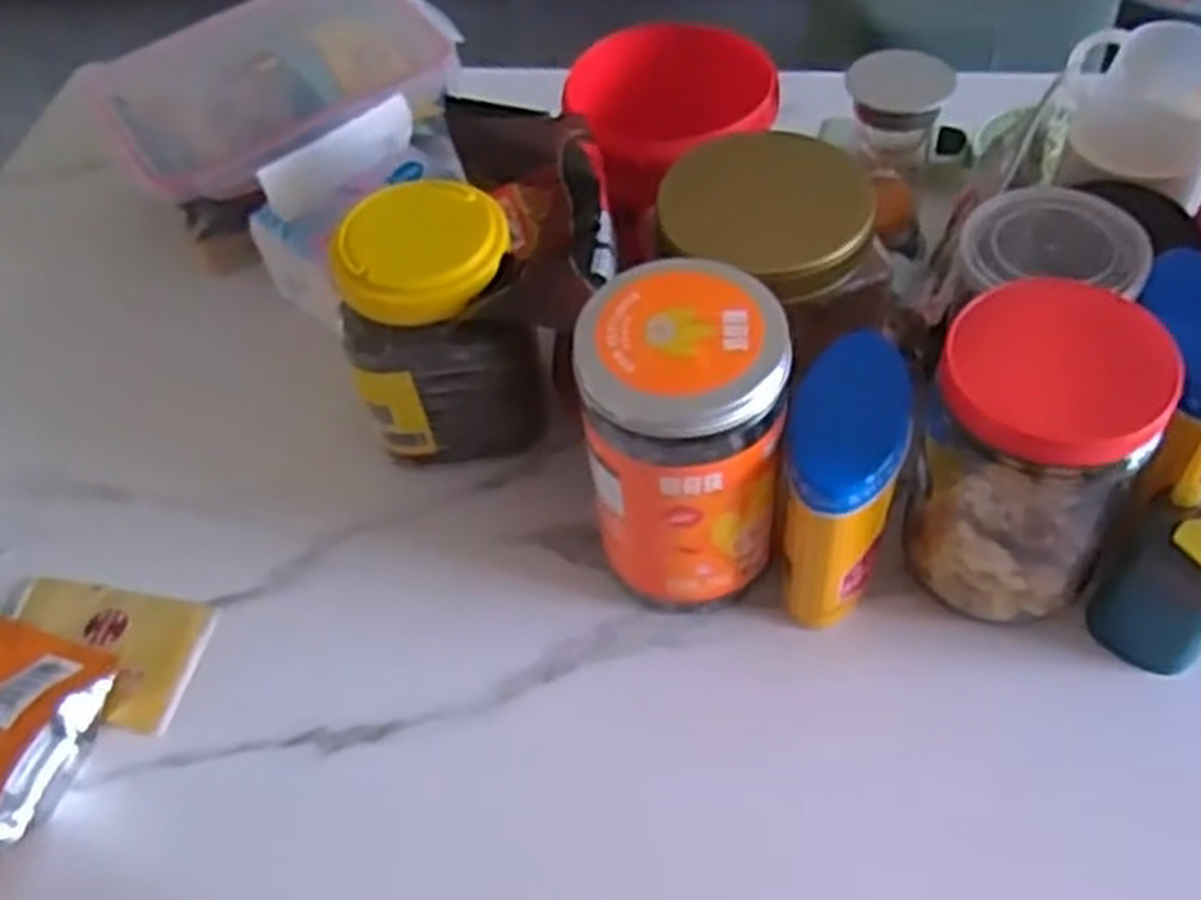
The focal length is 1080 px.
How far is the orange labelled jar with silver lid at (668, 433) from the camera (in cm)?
54.0
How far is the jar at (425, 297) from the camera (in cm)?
62.8
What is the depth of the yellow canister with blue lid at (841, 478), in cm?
53.9
